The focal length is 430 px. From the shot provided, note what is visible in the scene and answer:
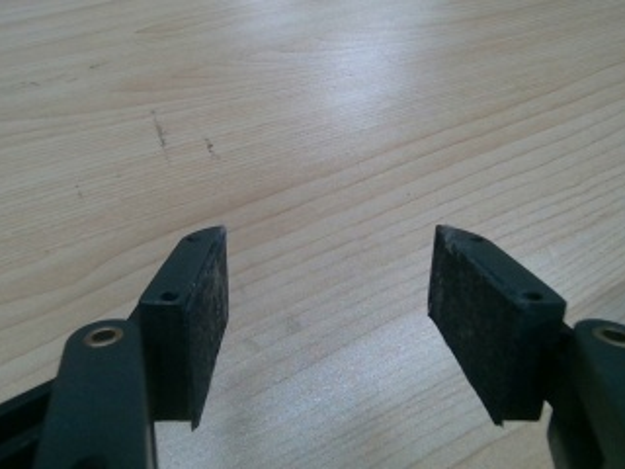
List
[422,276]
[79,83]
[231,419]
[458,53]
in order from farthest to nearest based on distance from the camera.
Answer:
[458,53] → [79,83] → [422,276] → [231,419]

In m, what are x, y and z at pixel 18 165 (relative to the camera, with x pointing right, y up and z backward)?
(-0.139, 0.033, -0.191)

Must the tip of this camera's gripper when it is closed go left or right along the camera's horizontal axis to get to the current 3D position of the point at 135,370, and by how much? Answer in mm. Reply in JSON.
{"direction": "left", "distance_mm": 27}

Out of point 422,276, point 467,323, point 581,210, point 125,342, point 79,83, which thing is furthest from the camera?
point 79,83

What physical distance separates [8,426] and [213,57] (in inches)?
9.15

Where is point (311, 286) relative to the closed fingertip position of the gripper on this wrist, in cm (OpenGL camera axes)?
(-0.3, -1.3, -5.1)

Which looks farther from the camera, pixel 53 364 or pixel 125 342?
pixel 53 364

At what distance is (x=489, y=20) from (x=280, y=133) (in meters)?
0.177

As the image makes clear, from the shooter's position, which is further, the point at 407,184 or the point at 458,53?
the point at 458,53

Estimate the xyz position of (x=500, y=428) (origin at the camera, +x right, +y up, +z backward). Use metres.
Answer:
(0.060, -0.063, -0.140)

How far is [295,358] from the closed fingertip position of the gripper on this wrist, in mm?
50

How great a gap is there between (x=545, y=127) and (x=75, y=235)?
234 millimetres

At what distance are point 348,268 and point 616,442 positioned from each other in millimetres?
121

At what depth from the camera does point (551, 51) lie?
0.269 m

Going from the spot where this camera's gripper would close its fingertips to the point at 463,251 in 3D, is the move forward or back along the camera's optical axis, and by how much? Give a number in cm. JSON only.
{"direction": "back", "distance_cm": 2.4}

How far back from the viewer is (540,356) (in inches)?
2.87

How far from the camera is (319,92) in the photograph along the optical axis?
9.20 inches

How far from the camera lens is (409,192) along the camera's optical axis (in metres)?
0.196

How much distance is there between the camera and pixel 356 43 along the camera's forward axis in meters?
0.263

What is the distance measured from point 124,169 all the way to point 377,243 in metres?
0.122

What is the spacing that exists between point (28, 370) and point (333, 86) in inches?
7.69

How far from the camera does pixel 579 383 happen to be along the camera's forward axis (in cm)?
6.4

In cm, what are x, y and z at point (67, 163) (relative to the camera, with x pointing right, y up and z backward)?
(-11.7, 3.4, -19.4)

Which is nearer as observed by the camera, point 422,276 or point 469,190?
point 422,276

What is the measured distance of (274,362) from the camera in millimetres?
147

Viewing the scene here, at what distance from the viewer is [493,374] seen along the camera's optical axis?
79 millimetres

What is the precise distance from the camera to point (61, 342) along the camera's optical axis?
14.5cm
